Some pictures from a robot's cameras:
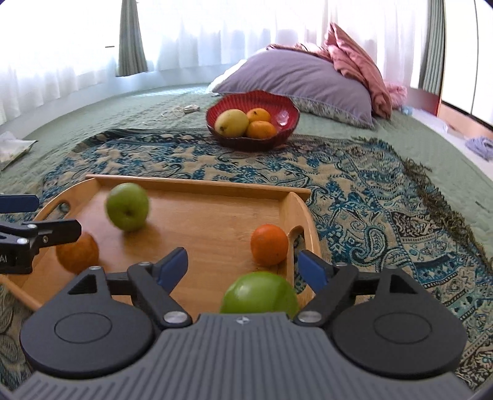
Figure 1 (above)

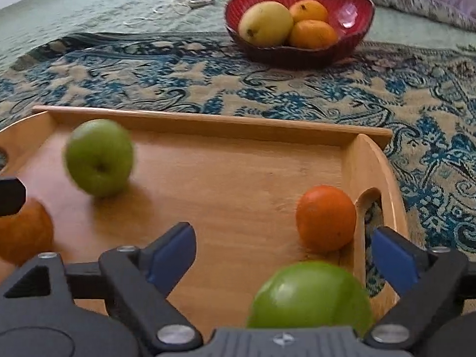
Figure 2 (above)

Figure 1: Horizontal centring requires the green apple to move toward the right.
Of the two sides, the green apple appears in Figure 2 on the left.
